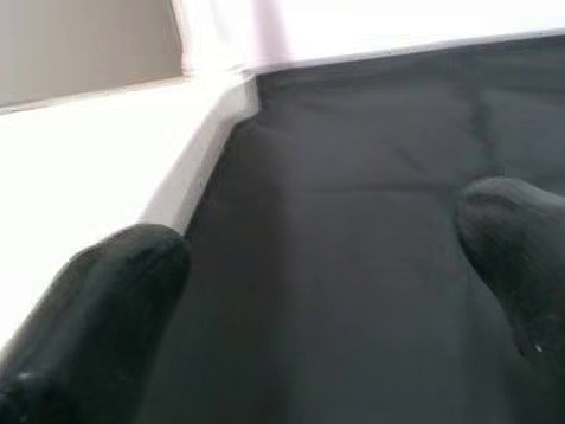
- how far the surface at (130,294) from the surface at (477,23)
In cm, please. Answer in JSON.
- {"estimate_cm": 45.0}
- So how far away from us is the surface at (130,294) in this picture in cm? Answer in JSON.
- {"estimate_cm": 7.8}
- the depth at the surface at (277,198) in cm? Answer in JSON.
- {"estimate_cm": 32.0}
